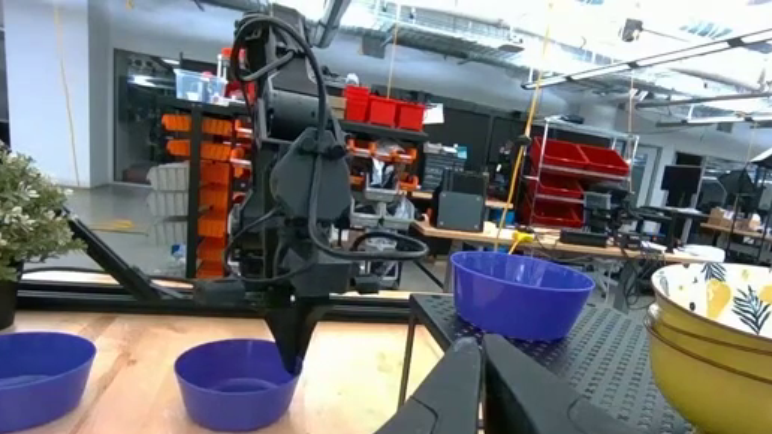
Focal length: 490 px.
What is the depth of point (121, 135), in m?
4.58
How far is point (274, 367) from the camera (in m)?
0.53
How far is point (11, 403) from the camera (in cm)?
37.7
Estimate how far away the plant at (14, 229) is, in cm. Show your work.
True size ≈ 13.4 cm
Edge pixels: (14, 153), (14, 279)
Size in the image = 279 − 153 = 126 px
Distance = focal length × true size ÷ size in the image = 490 × 13.4 ÷ 126 = 52.1 cm
